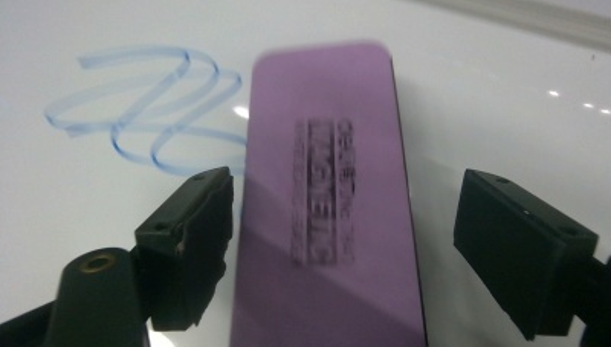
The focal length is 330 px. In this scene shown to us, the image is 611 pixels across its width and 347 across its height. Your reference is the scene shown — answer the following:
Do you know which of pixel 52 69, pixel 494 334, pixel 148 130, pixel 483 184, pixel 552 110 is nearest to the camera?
pixel 483 184

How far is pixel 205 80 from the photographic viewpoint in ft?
0.53

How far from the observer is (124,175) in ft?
0.48

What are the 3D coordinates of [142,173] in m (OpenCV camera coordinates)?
(-0.071, 0.000, 0.146)

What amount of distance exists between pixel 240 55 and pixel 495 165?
0.12 meters

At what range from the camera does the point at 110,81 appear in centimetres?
17.0

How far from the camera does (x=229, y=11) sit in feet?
0.58

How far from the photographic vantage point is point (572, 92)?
13.0 centimetres

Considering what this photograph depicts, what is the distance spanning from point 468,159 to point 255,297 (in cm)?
9.2

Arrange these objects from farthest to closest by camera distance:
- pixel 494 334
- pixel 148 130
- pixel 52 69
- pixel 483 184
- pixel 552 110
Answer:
pixel 52 69, pixel 148 130, pixel 552 110, pixel 494 334, pixel 483 184

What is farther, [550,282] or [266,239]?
[266,239]

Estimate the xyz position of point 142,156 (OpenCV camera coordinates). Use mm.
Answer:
(-73, -8, 149)

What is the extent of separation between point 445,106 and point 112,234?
147mm

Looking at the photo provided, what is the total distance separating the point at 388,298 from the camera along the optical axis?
8.9 cm

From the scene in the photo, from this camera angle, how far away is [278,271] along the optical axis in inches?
3.79

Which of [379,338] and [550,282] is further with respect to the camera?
[379,338]

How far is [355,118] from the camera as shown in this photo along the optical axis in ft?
0.37

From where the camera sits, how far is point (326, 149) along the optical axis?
109mm

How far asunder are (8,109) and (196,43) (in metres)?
0.10

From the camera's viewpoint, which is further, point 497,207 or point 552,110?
point 552,110

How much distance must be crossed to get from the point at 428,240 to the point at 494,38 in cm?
9.6

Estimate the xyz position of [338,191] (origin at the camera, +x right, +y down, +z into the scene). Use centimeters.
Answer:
(1.0, 0.6, 10.3)

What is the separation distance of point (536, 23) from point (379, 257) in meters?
0.13
